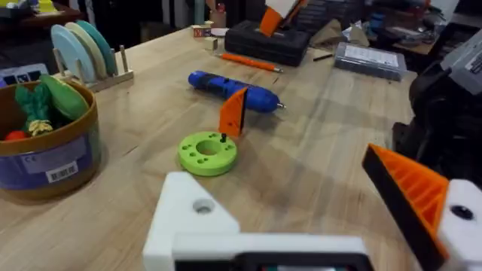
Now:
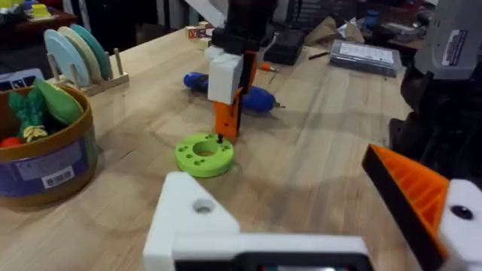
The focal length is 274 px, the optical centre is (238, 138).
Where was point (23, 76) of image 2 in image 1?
[28, 71]
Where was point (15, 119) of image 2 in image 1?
[20, 113]
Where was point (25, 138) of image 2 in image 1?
[31, 131]
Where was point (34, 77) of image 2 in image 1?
[39, 72]
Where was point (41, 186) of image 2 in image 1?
[45, 180]
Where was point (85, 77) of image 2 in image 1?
[90, 73]
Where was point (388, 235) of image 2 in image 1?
[389, 239]
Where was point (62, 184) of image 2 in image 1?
[65, 178]
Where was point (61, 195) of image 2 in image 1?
[64, 189]
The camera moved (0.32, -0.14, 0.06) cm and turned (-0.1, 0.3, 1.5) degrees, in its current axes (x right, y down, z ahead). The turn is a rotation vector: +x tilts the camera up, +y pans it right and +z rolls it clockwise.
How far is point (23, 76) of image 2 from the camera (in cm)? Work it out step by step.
Match in image 1: (28, 71)
Lens distortion: small
Corrected for the turn = (28, 71) rotated by (0.1, -0.3, -1.5) degrees = (24, 76)
Disparity in x = 24 - 23 = 1 px, too small to triangulate
Depth by eye: about 131.3 cm
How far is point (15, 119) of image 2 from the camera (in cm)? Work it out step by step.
Match in image 1: (20, 113)
Lens distortion: small
Corrected for the turn = (20, 113) rotated by (0.1, -0.3, -1.5) degrees = (17, 118)
Disparity in x = 17 - 15 = 2 px, too small to triangulate
Depth by eye: about 37.1 cm
